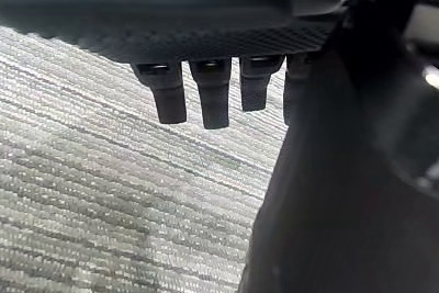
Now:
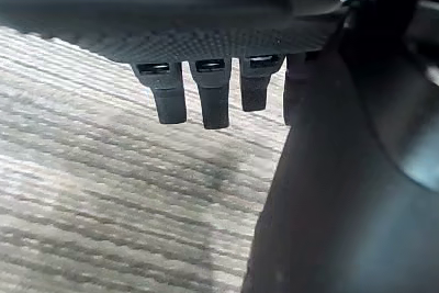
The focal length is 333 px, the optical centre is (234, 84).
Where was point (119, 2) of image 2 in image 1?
on the gripper
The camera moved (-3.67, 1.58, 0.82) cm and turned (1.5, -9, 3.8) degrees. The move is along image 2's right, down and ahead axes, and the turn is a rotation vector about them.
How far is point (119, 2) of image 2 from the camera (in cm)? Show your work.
Same point in image 1: it moves with the camera, so can't triangulate
Estimated depth: about 6.0 cm
